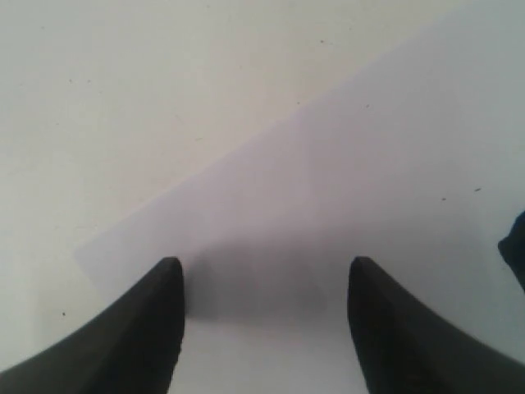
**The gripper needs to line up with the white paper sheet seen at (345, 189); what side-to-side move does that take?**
Right 27 millimetres.

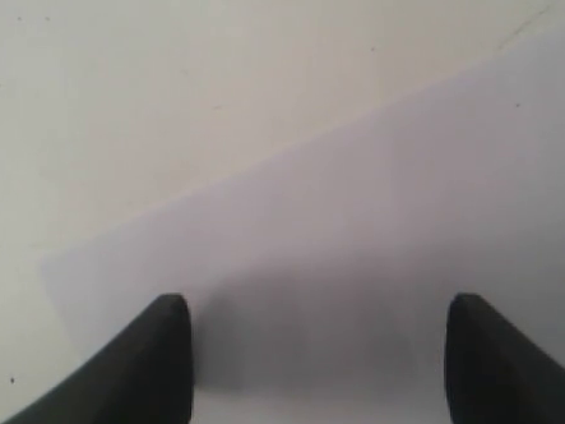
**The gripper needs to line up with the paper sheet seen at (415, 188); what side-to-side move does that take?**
Right 21 millimetres.

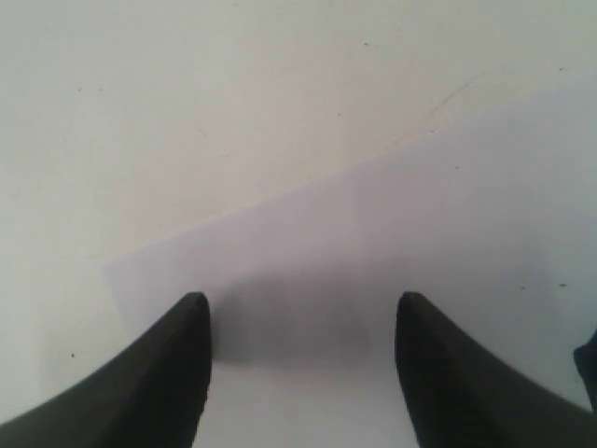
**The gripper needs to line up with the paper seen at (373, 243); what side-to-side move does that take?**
Right 21 millimetres.

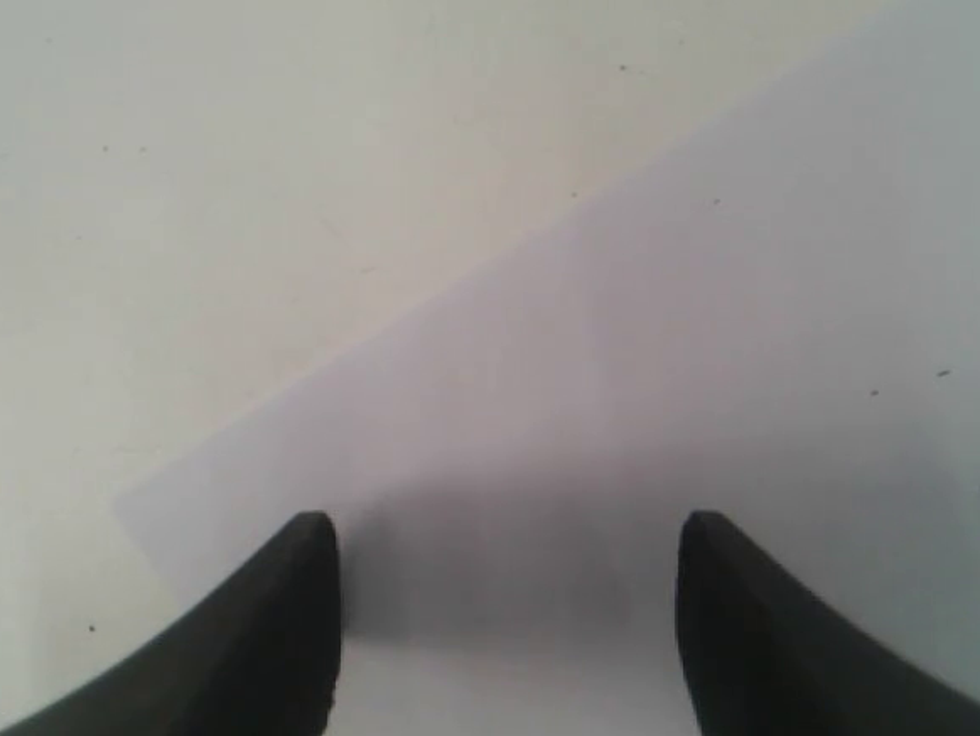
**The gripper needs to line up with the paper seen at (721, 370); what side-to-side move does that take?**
Right 36 millimetres.

